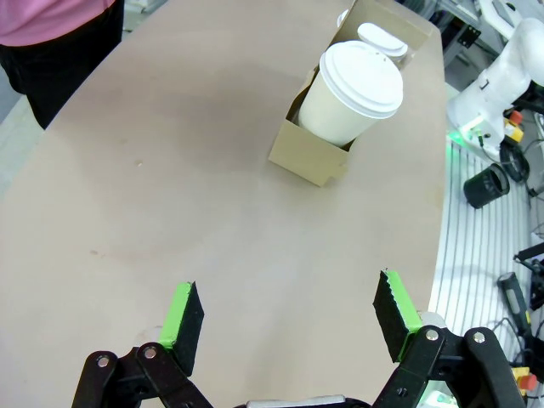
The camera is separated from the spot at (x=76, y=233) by 322 millimeters.
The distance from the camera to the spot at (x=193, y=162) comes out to 388 millimeters.
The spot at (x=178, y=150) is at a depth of 390 millimeters.
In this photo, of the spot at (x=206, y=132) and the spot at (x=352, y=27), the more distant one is the spot at (x=206, y=132).
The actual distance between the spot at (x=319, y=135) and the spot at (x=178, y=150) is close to 186 millimeters.
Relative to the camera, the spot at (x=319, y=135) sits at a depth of 331 millimeters.
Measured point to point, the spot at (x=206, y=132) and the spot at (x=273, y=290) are 228 millimeters apart.
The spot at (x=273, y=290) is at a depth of 352 millimeters.
